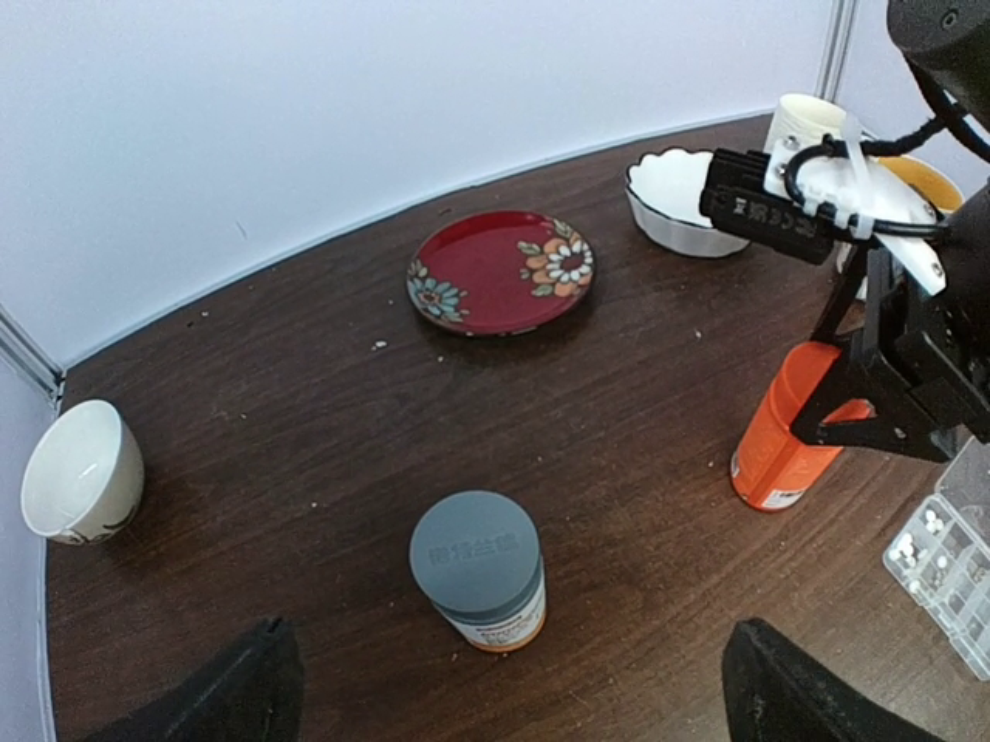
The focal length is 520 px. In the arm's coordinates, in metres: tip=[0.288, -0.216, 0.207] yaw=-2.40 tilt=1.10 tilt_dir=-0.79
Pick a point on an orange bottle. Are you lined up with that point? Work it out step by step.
Orange bottle: pixel (775, 467)
Where the gripper would land if it went straight down: (543, 708)
Offset right in the image ≈ 0.133 m
Offset up in the image ≈ 0.110 m
Image right, in the arm's axes = (cos(yaw), sin(yaw)) = (cos(-2.40), sin(-2.40)) = (-0.737, -0.675)
Image up, in the arm's axes = (-sin(yaw), cos(yaw)) = (0.675, -0.737)
Move = offset right · image right + offset up · image up = 0.133 · (-0.737, -0.675) + 0.110 · (0.675, -0.737) = (-0.024, -0.171) m
New position = tip + move = (0.288, -0.216) + (-0.024, -0.171) = (0.264, -0.387) m
Length of the move = √((-0.024)² + (-0.171)²) = 0.173 m
Lined up (within 0.02 m)? 0.173 ≥ 0.02, so no
